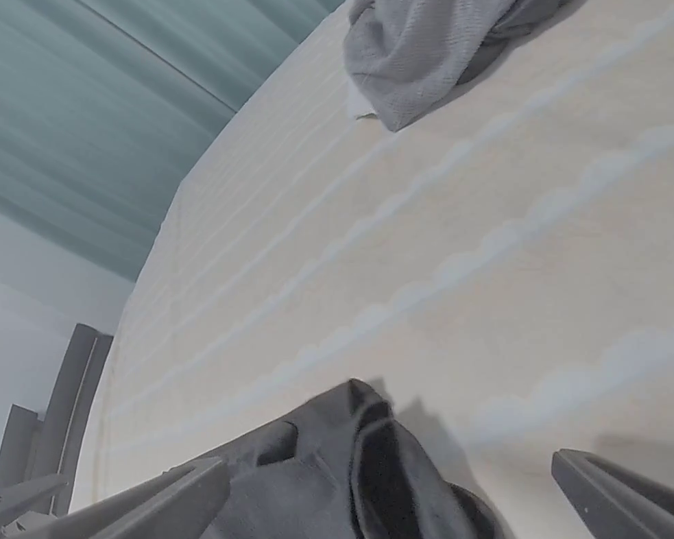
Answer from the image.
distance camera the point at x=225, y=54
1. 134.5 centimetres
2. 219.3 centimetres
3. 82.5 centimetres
1. 134.5 centimetres
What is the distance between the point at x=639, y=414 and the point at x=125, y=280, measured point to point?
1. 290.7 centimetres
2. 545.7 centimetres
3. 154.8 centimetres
1. 290.7 centimetres
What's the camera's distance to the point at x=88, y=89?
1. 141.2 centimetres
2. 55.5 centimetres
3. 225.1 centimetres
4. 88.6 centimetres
1. 141.2 centimetres
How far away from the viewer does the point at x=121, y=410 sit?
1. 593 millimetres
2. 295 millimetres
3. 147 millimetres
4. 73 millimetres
1. 593 millimetres
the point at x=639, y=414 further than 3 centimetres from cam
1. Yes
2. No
1. Yes
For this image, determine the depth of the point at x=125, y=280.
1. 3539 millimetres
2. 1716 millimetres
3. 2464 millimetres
3. 2464 millimetres
